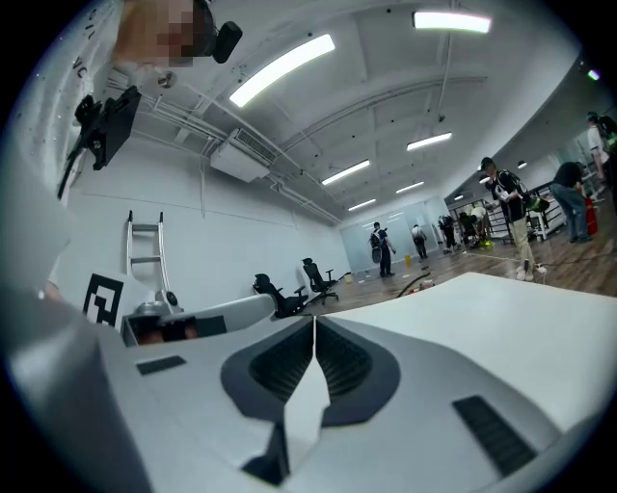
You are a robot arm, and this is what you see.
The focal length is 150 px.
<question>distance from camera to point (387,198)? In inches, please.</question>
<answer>245.5</answer>
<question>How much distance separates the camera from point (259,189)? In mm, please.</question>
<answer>3383</answer>
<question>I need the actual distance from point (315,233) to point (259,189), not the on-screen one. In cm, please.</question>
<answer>264.5</answer>
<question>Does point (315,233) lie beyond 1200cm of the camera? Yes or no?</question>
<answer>No</answer>
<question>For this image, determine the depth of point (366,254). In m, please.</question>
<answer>6.469</answer>
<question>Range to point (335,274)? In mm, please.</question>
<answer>5722</answer>
